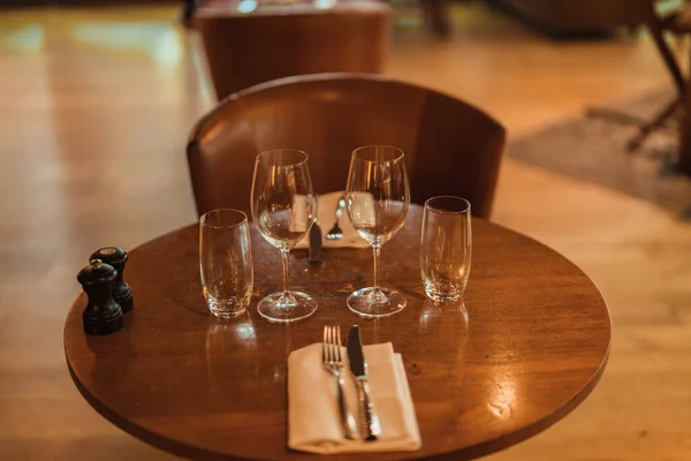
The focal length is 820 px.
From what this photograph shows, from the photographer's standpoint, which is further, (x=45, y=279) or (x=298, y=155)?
(x=45, y=279)

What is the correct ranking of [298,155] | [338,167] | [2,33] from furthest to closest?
[2,33]
[338,167]
[298,155]

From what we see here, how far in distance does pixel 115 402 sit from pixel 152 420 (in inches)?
2.5

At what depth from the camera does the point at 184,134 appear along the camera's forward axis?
4.29 metres

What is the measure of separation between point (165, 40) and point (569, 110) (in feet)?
10.7

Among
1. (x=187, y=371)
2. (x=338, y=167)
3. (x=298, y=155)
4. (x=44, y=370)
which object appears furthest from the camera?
(x=44, y=370)

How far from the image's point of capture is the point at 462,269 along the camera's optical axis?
4.06 ft

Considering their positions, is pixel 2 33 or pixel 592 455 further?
pixel 2 33

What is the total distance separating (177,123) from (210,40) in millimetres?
1203

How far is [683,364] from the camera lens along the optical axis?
231 cm

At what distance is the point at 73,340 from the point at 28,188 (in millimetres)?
2638

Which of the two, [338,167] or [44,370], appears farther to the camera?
[44,370]

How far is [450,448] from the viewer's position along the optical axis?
0.95 metres

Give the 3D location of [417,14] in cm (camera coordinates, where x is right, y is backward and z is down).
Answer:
(63, -723, -190)

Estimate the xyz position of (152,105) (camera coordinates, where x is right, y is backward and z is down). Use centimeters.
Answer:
(-112, -477, -72)

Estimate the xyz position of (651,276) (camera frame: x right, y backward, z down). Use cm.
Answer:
(104, -281, 16)

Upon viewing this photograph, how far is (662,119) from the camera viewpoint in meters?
3.99

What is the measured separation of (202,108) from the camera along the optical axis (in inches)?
184

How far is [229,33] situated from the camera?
326cm

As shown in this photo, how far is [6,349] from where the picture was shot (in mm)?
2391

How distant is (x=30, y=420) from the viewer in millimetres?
2102

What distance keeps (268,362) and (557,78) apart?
180 inches

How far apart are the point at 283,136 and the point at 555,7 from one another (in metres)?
4.80
